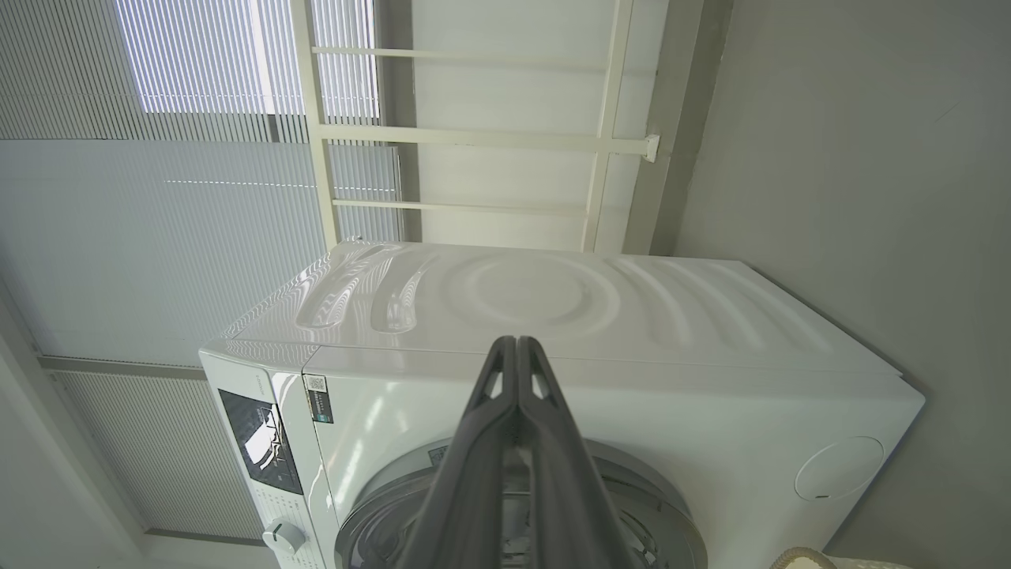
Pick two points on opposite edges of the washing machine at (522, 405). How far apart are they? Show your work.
True size: about 75.1 cm
Edges: (217, 405), (922, 405)
Size in the image = 922 - 217 = 705 px
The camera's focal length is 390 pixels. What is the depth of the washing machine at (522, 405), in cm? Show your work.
Distance = focal length * true size / size in the image = 390 * 75.1 / 705 = 41.5 cm
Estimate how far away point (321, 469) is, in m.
0.456
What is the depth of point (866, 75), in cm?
46.1
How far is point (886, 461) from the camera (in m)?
0.418
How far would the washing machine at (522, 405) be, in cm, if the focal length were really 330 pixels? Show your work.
Distance = focal length * true size / size in the image = 330 * 75.1 / 705 = 35.2 cm
